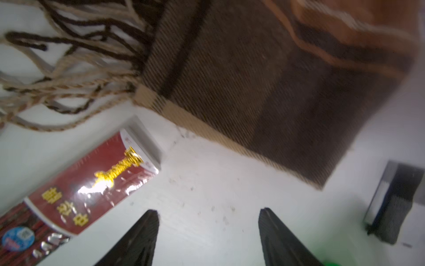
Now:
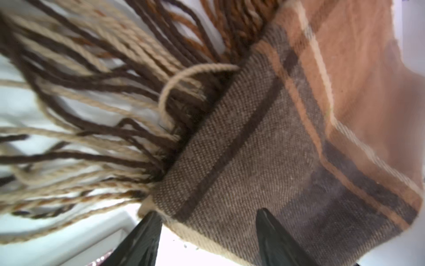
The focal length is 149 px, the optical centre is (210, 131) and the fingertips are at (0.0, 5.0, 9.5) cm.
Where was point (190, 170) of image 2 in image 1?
[162, 48]
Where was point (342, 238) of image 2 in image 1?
[335, 112]
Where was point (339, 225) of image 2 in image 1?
[331, 101]
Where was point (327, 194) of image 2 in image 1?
[311, 73]
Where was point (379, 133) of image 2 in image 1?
out of view
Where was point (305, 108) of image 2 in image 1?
out of view
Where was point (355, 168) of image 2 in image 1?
[335, 41]
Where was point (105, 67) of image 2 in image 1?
out of view
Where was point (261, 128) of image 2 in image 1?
[215, 4]
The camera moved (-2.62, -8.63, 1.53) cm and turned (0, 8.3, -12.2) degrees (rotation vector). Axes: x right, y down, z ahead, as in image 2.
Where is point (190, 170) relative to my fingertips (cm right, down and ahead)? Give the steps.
Same point in image 1: (162, 48)
Lens distortion: small
Corrected for the turn = (162, 48) rotated by (0, -8.3, 12.2) degrees = (157, 33)
Shift in y = 33 - 170 = -137 px
Pixels from centre = 33 - 131 = -98 px
Depth = (focal length · move down - pixels from centre · move ahead) / shift = (149 · (-8.63) - (-98) · 1.53) / (-137) = (-1285.87 - (-149.94)) / (-137) = -1135.93 / (-137) = 8.3 cm
Right of the camera ≈ -1.1 cm
Down from the camera ≈ 2.0 cm
From the fingertips = (right, down, depth) - fingertips = (-1.1, 2.0, 8.3) - (0.0, 5.0, 9.5) = (-1.1, -3.0, -1.2) cm
Between the fingers? no
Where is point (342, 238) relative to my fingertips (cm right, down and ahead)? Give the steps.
Same point in image 1: (335, 112)
Lens distortion: small
Corrected for the turn = (335, 112) rotated by (0, -8.3, 12.2) degrees = (303, 136)
Shift in y = 136 - 238 = -102 px
Pixels from centre = 136 - 131 = 5 px
Depth = (focal length · move down - pixels from centre · move ahead) / shift = (149 · (-8.63) - 5 · 1.53) / (-102) = (-1285.87 - 7.65) / (-102) = -1293.52 / (-102) = 12.7 cm
Right of the camera ≈ 11.3 cm
Down from the camera ≈ 8.6 cm
From the fingertips = (right, down, depth) - fingertips = (11.3, 8.6, 12.7) - (0.0, 5.0, 9.5) = (11.3, 3.6, 3.2) cm
Between the fingers? no
